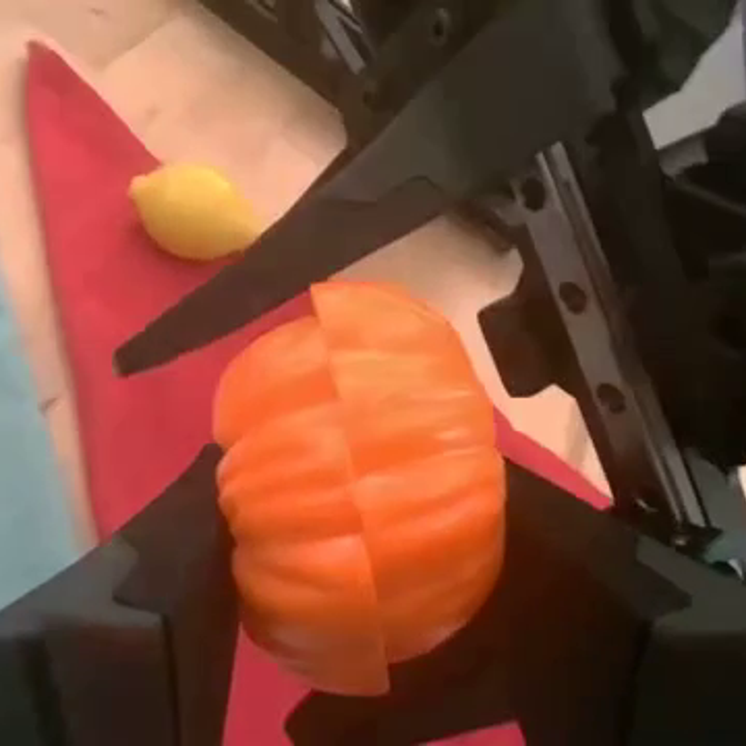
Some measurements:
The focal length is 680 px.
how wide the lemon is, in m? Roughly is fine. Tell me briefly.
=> About 0.04 m across.
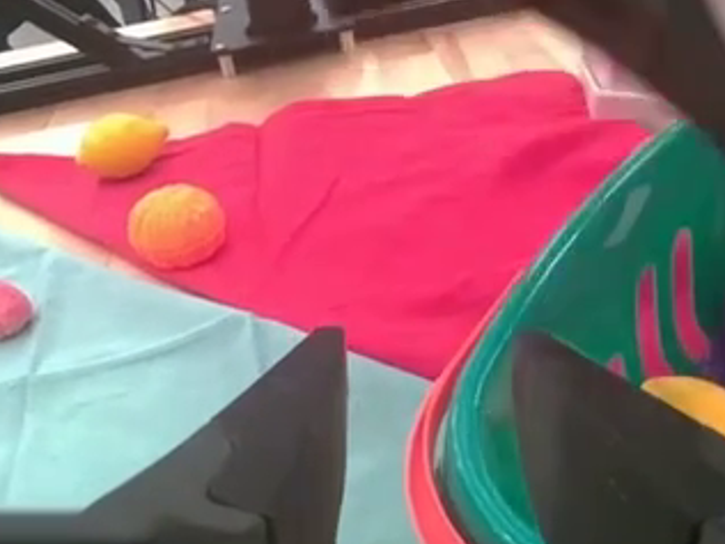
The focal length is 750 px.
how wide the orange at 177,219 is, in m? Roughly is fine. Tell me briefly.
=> About 0.05 m across.
